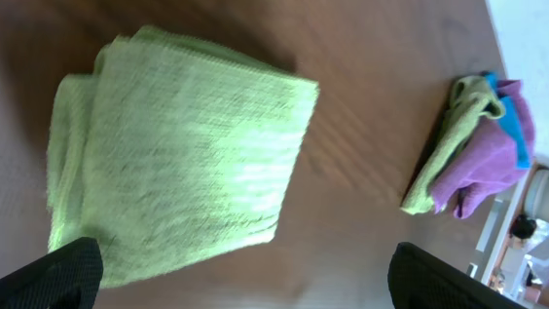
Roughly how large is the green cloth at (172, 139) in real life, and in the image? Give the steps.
True size ≈ 13.9 cm
Edge pixels: (128, 282), (203, 41)
Size in the image = √((203 - 128)² + (282 - 41)²) = 252 px
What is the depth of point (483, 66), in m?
0.54
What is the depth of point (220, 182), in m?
0.18
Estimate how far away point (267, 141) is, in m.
0.20
